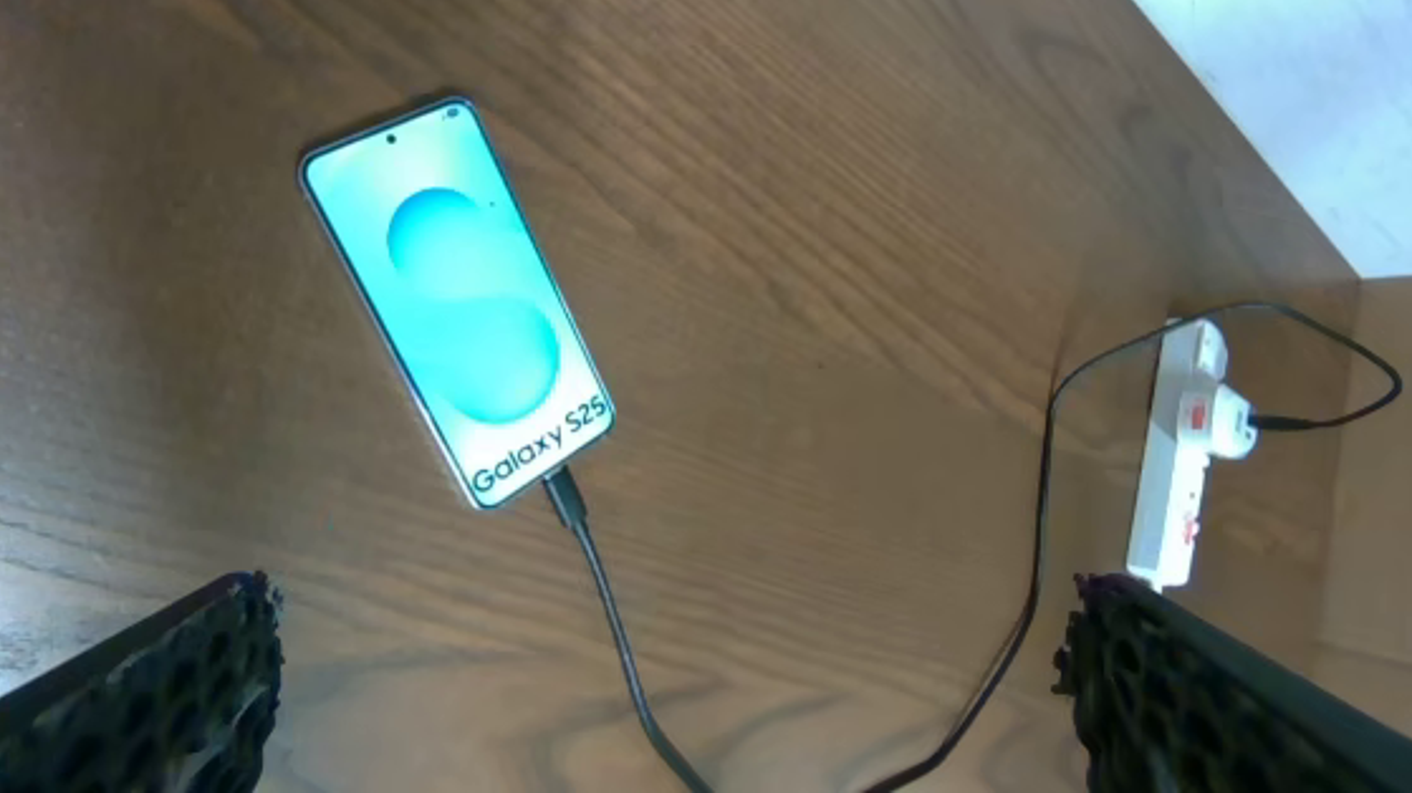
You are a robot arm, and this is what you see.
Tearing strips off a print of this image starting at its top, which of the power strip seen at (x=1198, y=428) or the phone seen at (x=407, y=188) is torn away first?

the phone

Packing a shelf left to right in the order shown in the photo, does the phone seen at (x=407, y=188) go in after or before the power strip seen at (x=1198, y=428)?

before

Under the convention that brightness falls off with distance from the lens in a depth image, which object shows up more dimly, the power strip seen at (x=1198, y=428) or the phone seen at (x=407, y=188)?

the power strip

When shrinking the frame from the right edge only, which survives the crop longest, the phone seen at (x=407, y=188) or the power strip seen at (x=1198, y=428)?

the phone

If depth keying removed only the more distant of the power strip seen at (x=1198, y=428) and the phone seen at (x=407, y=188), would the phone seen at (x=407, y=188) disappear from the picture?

no

